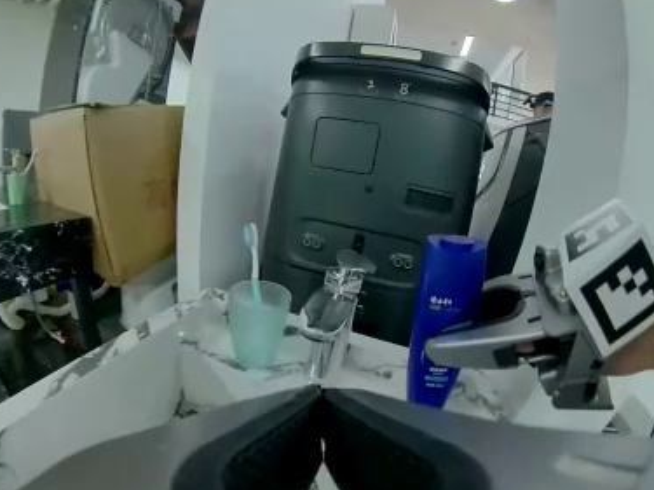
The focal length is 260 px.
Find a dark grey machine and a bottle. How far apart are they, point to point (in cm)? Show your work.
Dark grey machine: at (388, 189), depth ~ 59.3 cm
Bottle: at (452, 321), depth ~ 20.6 cm
Gap across the image ~ 22.4 cm
Depth gap = 59.3 - 20.6 = 38.7 cm
Total distance = sqrt(gap across the image**2 + depth gap**2) = sqrt(22.4**2 + 38.7**2) = 44.7 cm
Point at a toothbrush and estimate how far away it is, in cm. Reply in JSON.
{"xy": [252, 245], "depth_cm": 34.7}
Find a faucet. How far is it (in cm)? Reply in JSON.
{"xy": [335, 311], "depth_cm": 24.0}
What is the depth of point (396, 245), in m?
0.62
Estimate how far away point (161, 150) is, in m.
0.62
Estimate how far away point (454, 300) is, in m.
0.20
